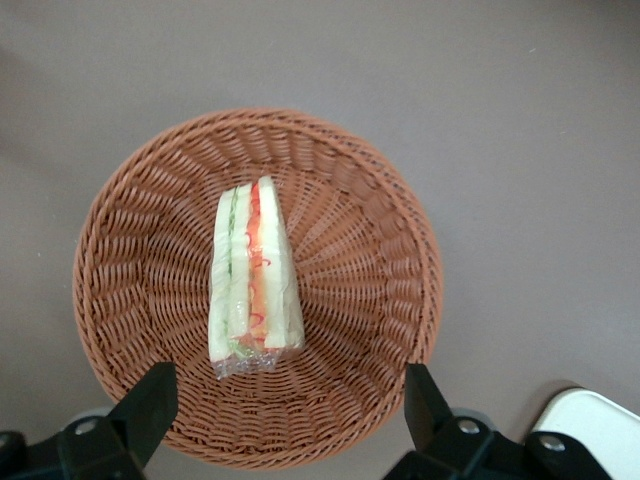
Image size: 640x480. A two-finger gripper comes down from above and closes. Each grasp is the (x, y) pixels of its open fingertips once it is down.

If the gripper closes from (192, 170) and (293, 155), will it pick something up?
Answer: No

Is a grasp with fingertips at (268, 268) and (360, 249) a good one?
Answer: No

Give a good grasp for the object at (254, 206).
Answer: [[204, 309], [299, 292]]

